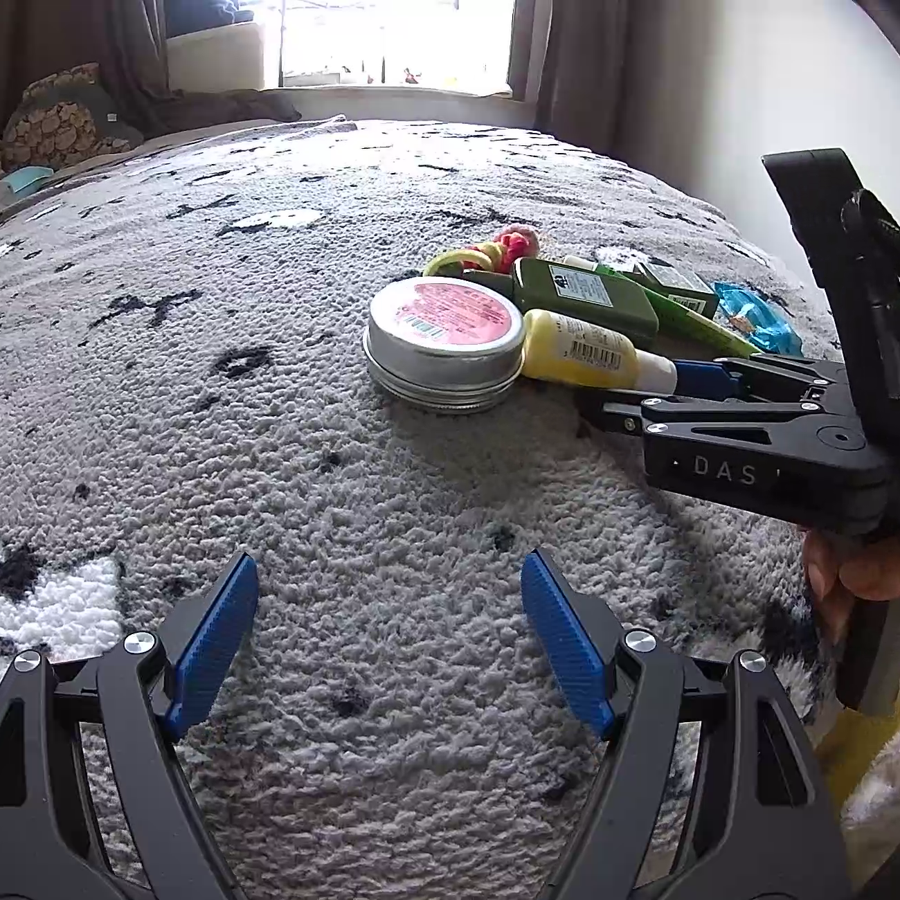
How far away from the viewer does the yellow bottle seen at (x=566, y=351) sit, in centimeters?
Looks like 16.2 centimeters.

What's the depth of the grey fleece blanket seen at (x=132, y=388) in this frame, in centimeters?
The grey fleece blanket seen at (x=132, y=388) sits about 17.3 centimeters away.

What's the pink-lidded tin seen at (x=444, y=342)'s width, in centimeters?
About 6.1 centimeters.

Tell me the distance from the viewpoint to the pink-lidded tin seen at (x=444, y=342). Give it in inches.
Close to 5.9 inches.

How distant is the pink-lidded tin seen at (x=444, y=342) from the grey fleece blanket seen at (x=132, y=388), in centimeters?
Roughly 14.4 centimeters in a straight line.

